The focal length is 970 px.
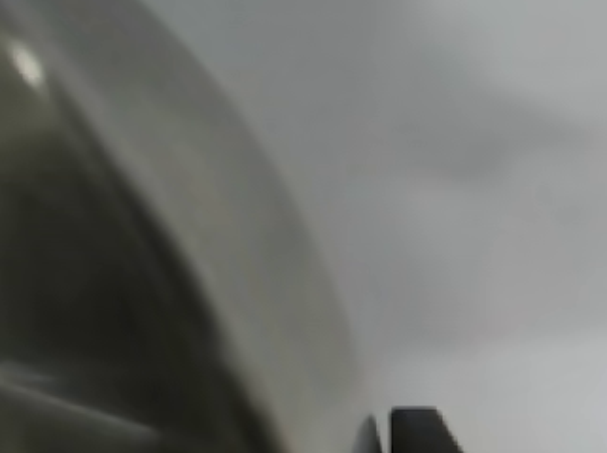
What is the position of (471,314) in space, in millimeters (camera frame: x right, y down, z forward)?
(27, 14, 154)

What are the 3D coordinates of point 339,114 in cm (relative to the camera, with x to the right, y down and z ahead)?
(0.6, -1.8, 15.8)

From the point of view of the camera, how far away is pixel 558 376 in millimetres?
150

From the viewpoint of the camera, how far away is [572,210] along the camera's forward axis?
0.15 metres

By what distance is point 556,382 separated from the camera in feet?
0.49

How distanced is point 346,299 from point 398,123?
3.0 centimetres

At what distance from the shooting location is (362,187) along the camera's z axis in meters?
0.16

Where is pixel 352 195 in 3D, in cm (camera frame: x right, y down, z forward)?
(0.8, -0.5, 15.9)

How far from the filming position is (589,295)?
0.481ft

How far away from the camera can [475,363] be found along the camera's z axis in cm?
15.4

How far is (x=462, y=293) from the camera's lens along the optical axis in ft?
0.51

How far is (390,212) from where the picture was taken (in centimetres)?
15.7

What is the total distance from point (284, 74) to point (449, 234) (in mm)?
38

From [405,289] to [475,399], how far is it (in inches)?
0.82

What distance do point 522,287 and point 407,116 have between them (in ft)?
0.11

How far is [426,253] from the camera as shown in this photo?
0.15 metres

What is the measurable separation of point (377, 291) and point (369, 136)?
0.084ft
